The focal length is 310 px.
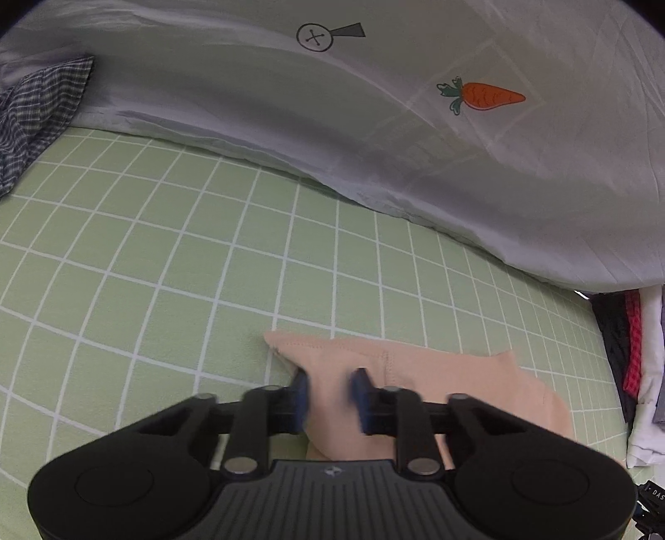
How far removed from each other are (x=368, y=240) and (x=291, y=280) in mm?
89

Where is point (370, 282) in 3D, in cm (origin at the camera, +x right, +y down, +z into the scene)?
(3.0, -1.6, 23.9)

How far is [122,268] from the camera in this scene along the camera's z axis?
0.166m

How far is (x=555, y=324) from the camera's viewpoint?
341 millimetres

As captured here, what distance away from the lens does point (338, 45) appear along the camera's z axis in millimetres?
174

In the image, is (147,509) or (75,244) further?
(75,244)

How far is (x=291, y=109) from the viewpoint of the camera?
22.8 centimetres

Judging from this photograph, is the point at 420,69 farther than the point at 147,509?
Yes

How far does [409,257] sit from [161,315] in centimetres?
21.0

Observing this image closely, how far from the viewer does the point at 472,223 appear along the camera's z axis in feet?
1.007

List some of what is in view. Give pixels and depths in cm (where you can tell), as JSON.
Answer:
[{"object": "peach garment", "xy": [420, 386]}, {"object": "carrot", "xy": [482, 96], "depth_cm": 18.9}, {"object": "crumpled blue checked cloth", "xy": [29, 116]}, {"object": "smooth grey sheet", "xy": [374, 137], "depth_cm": 24.5}, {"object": "green mat", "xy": [174, 257], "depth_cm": 18.5}]

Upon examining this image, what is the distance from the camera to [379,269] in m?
0.251

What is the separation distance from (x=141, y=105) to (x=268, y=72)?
0.446 ft

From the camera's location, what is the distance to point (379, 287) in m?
0.241

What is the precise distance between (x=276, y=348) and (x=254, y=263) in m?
0.067

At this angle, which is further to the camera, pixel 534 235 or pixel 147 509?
pixel 534 235

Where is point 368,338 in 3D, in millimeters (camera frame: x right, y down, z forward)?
(25, 24, 212)

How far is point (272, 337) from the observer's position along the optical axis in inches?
7.01
